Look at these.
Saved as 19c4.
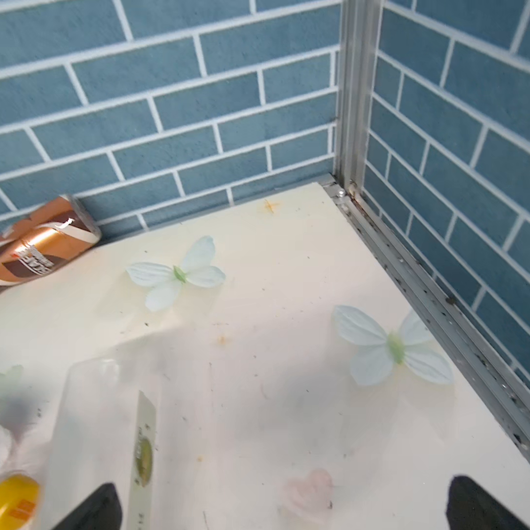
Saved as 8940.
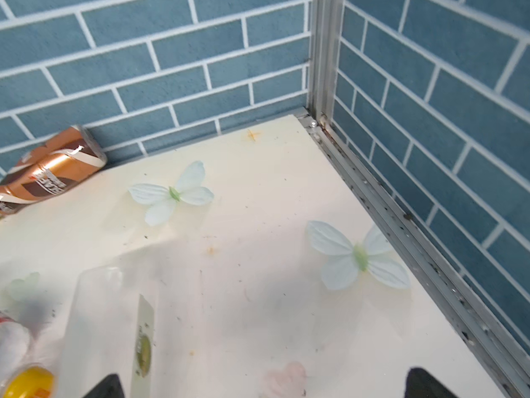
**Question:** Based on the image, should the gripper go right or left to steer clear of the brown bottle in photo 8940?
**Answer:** right

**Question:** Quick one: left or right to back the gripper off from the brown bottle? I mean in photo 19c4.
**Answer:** right

